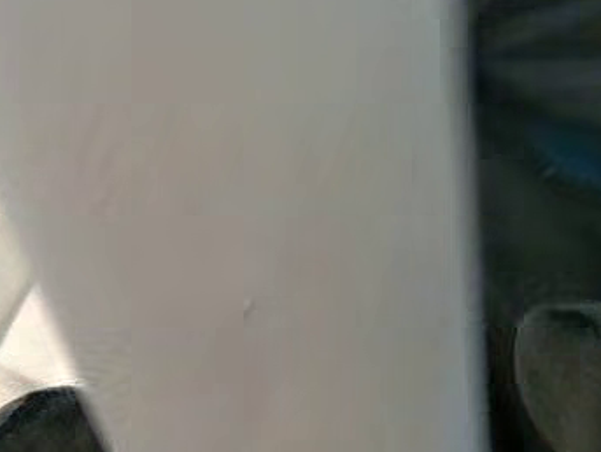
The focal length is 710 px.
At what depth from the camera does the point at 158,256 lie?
6.2 centimetres

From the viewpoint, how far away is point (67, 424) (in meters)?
0.079

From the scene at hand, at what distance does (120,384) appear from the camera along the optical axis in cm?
7.7

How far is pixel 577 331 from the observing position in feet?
0.293
